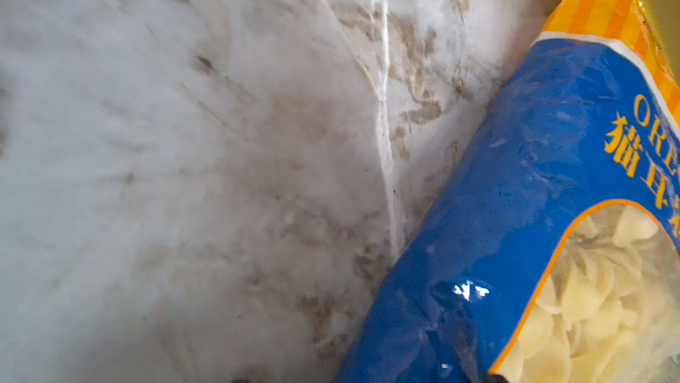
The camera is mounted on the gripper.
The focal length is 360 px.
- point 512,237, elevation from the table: 38 millimetres.
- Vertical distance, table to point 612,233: 45 millimetres.
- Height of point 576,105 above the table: 38 millimetres.
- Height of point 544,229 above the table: 41 millimetres.
